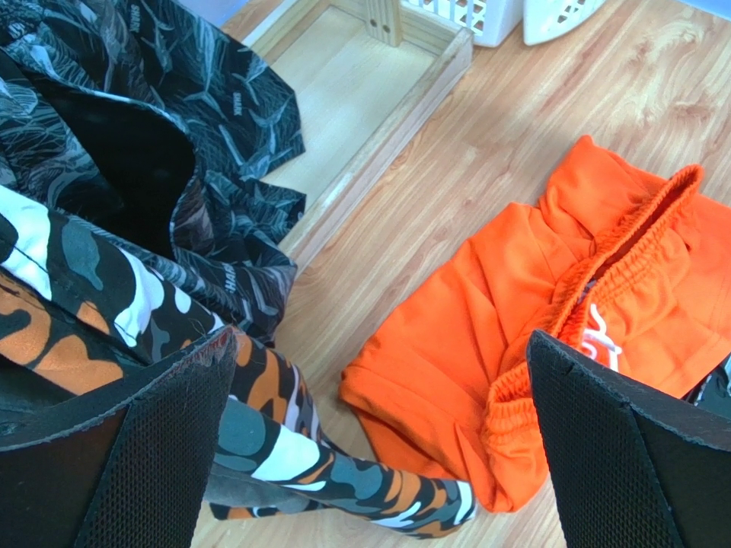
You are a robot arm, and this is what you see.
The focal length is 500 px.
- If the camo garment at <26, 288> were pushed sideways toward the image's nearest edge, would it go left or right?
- left
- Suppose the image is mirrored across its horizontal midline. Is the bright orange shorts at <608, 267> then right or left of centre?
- right
